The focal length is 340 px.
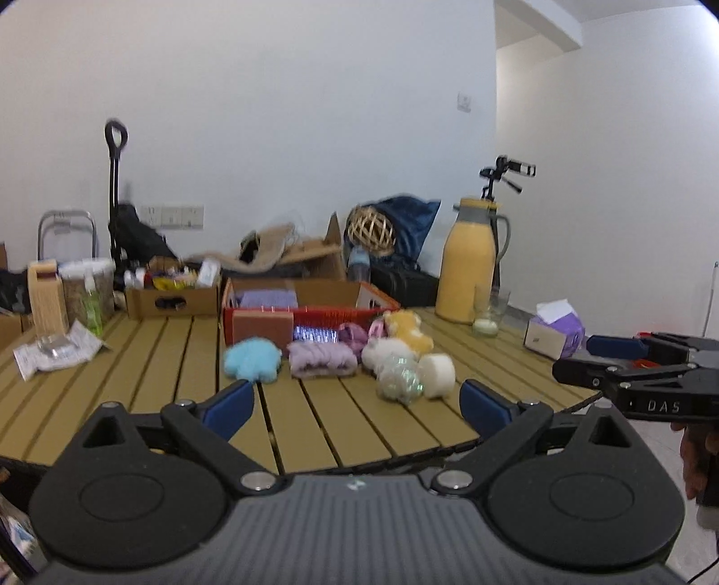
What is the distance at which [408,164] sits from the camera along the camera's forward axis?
1407 millimetres

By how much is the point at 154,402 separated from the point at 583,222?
2.621m

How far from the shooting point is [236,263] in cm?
86.0

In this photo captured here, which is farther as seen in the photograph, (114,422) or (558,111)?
(558,111)

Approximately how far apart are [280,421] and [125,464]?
1.089 feet

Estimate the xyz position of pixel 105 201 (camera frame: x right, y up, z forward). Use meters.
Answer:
(-0.971, 0.382, 0.978)

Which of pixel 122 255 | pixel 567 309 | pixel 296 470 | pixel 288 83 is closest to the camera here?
pixel 296 470

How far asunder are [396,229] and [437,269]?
1.398 feet

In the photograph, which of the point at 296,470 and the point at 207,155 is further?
the point at 207,155

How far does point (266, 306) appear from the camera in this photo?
0.709 meters

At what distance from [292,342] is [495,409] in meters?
0.450

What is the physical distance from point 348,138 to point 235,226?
585 mm

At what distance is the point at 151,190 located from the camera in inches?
41.31

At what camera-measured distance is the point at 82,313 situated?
19.47 inches

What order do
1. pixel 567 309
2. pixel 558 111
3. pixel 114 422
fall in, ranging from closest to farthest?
pixel 114 422, pixel 567 309, pixel 558 111

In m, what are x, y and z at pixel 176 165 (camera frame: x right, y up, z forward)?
(-0.689, 0.514, 1.063)

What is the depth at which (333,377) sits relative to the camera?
0.489 meters

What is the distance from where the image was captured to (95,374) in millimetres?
381

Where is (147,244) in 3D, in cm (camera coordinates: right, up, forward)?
(-66.7, 17.9, 90.0)

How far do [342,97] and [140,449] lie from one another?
1462mm

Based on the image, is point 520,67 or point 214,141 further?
point 520,67

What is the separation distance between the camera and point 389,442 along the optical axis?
350mm

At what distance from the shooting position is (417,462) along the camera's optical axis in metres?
0.334
